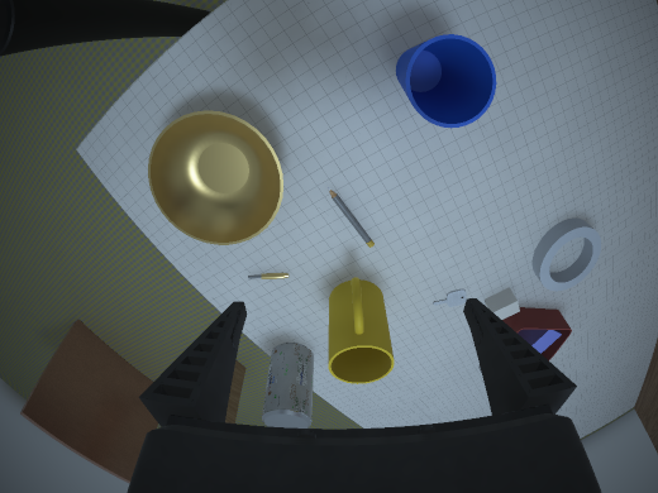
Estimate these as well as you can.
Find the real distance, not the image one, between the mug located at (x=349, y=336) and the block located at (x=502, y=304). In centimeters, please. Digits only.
22.8

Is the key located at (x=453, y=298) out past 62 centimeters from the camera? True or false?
false

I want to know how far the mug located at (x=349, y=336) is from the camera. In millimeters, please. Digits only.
348

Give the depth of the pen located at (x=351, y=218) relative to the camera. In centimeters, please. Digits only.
36.7

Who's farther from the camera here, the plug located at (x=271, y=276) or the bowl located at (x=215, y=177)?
plug

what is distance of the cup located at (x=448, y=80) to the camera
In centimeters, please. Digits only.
26.9

